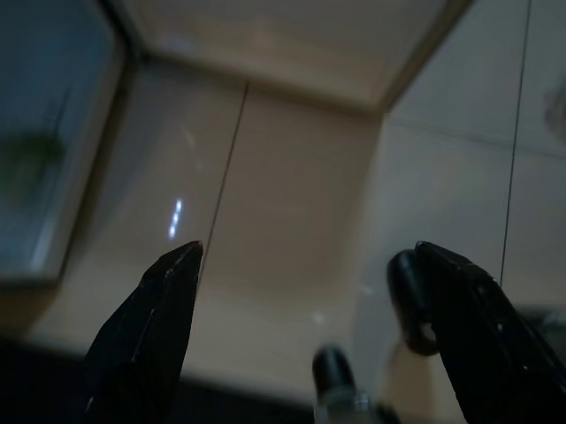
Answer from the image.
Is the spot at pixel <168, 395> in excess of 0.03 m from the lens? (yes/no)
Yes.
